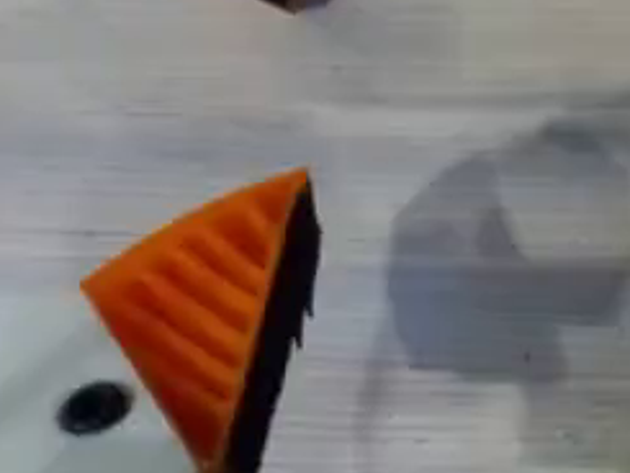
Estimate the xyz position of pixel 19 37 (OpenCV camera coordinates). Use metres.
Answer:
(-0.103, -0.072, 0.364)

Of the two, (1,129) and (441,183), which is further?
(1,129)

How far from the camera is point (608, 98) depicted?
0.311 m

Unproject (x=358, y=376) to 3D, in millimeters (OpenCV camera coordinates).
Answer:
(16, 50, 344)

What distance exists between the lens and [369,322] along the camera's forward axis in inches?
13.42

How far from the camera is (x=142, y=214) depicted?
0.358m

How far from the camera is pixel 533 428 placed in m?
0.329

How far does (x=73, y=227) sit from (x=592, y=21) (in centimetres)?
20.0

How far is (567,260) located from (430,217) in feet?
0.165

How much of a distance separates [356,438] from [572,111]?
0.456 ft

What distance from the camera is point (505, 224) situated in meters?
0.325

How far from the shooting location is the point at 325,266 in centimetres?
34.2

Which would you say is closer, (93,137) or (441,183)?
(441,183)

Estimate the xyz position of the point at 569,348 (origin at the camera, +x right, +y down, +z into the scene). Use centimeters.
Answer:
(8.8, 4.0, 32.3)

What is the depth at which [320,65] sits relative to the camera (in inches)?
13.25

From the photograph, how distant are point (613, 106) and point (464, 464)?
0.449 ft

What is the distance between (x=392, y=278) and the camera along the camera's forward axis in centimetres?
33.7

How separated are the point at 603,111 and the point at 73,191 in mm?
191

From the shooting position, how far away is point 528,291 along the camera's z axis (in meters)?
0.325

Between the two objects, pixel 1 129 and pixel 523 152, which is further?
pixel 1 129

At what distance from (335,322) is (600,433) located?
3.99 inches
